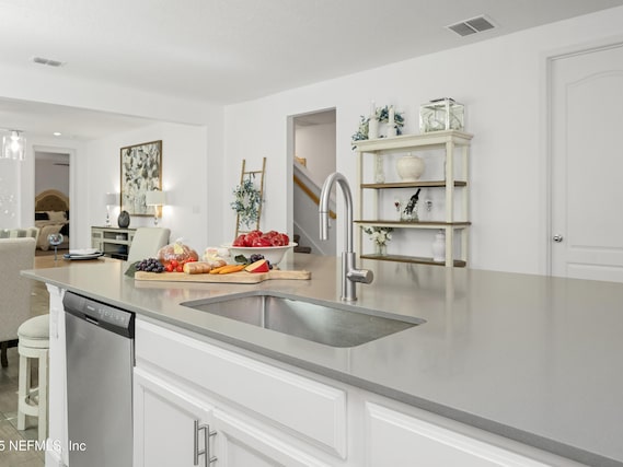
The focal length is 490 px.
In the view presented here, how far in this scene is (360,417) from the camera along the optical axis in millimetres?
845

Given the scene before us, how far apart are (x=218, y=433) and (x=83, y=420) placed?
2.71 feet

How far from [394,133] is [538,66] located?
122 centimetres

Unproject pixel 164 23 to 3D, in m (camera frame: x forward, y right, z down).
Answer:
(3.67, -1.10, -1.57)

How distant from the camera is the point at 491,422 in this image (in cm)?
64

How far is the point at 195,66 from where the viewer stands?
4.76 m

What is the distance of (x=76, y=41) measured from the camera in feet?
13.3

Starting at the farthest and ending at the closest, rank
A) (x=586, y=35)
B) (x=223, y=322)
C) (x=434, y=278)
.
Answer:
1. (x=586, y=35)
2. (x=434, y=278)
3. (x=223, y=322)

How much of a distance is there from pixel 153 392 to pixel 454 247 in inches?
127

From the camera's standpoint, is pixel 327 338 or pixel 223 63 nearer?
pixel 327 338

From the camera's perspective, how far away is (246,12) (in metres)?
3.47

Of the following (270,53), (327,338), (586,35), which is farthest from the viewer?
(270,53)

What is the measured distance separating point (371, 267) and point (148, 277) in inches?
38.6

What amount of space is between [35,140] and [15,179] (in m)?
0.81

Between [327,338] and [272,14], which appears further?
[272,14]

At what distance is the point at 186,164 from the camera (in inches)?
280

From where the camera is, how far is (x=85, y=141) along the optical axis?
9.75 metres

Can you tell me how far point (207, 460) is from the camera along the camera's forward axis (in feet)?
3.77

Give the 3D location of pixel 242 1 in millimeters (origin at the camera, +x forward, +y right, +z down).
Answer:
(3289, -463, -1559)

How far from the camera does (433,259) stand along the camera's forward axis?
13.5ft

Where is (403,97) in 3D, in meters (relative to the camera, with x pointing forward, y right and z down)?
(4.50, 0.85, -1.25)

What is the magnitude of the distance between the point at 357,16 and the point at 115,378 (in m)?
2.98

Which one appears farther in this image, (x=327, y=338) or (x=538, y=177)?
(x=538, y=177)
